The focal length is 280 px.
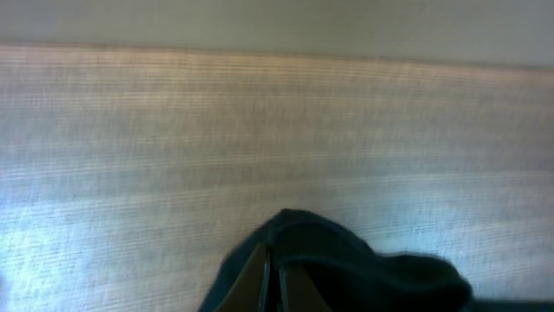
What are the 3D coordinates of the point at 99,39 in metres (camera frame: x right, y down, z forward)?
(-0.114, -0.075, 0.178)

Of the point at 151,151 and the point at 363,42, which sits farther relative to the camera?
the point at 363,42

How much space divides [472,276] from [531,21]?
188mm

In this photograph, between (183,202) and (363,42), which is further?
(363,42)

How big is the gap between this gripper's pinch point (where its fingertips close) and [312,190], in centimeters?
9.5

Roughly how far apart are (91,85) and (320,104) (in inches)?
5.90

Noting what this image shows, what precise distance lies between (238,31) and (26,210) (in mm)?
158

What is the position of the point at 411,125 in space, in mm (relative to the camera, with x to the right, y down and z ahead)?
(104, -24, 218)

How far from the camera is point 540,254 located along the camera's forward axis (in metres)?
0.215

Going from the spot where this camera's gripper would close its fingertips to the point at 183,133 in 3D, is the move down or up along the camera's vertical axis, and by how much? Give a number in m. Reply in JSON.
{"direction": "up", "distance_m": 0.048}

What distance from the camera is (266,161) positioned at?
184 millimetres

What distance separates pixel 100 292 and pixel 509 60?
359mm

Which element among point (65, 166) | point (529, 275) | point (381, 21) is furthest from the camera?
point (529, 275)

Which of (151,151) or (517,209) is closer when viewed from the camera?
(151,151)

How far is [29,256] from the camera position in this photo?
0.143 m

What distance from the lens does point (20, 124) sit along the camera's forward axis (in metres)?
0.157

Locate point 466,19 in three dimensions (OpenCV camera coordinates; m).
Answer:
(0.129, -0.093, 0.190)

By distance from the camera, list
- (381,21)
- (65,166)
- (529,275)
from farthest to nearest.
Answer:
(529,275)
(381,21)
(65,166)

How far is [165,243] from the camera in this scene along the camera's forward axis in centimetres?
15.9

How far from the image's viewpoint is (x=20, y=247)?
143 millimetres

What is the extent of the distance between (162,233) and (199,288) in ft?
0.122

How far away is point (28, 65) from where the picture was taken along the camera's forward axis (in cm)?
16.6

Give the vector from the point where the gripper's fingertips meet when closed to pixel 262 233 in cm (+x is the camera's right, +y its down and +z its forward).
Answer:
(-0.8, 1.4, 7.7)

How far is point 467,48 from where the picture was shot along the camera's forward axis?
0.224 meters

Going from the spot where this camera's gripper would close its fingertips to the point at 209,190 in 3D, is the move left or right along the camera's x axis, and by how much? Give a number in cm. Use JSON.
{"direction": "left", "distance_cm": 4.1}

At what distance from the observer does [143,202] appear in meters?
0.162

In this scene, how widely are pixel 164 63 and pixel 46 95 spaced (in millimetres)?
70
